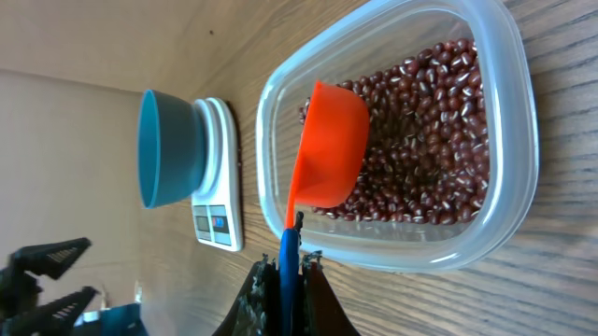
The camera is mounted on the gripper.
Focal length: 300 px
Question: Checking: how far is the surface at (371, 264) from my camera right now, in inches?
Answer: 5.4

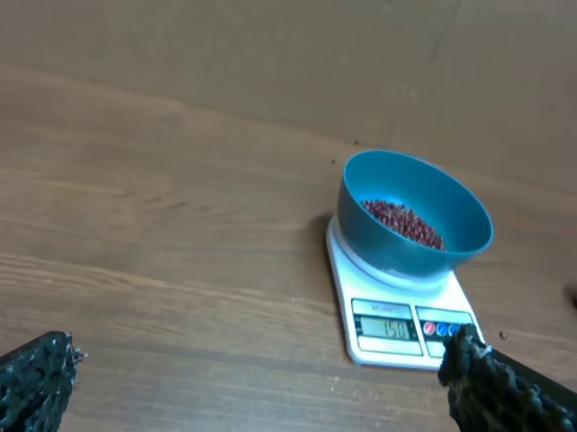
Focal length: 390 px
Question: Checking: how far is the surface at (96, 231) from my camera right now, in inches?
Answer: 15.5

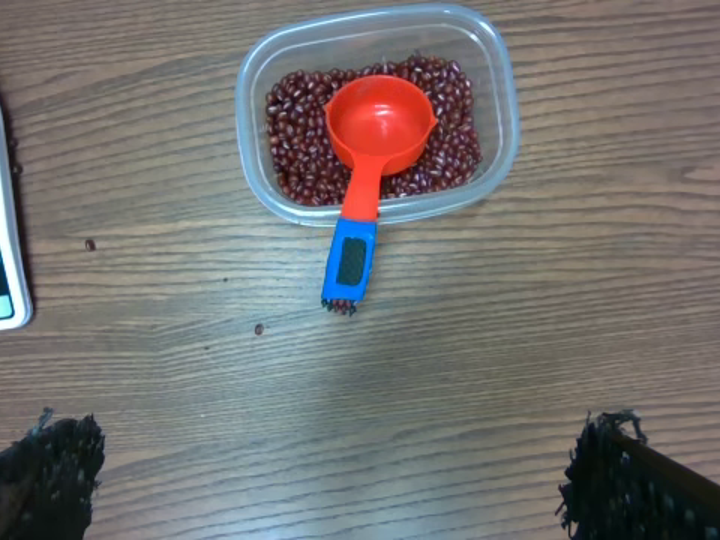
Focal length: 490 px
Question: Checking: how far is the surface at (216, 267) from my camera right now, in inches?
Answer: 13.8

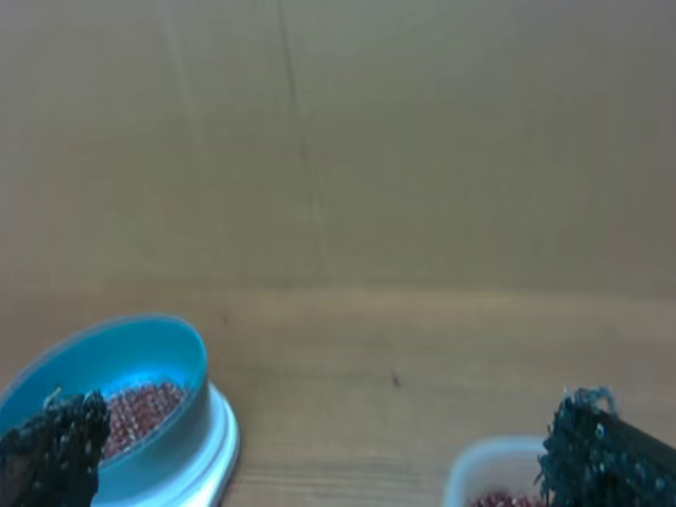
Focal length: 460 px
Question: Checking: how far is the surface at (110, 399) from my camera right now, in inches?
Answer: 16.6

